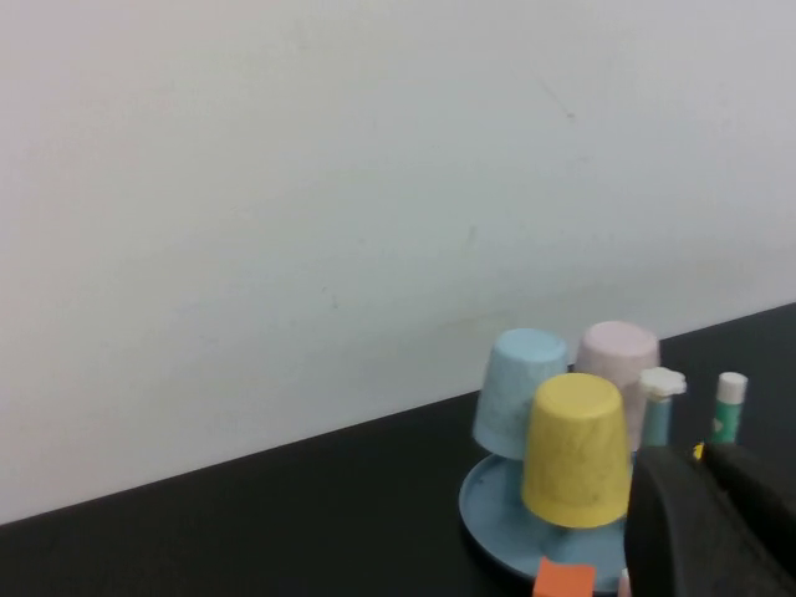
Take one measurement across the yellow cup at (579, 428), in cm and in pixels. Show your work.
Physical size: about 9.6 cm
Edges: (571, 529), (584, 373)
Size in pixels = sqrt((584 - 571)^2 + (529 - 373)^2) = 157 px
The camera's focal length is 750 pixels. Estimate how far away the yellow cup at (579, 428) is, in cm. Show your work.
Distance from the camera = focal length * physical size / size in pixels = 750 * 9.6 / 157 = 45.9 cm
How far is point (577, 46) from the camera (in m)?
0.710
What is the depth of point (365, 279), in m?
0.696
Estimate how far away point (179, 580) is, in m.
0.548
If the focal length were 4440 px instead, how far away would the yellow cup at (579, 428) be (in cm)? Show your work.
Distance from the camera = focal length * physical size / size in pixels = 4440 * 9.6 / 157 = 271.5 cm
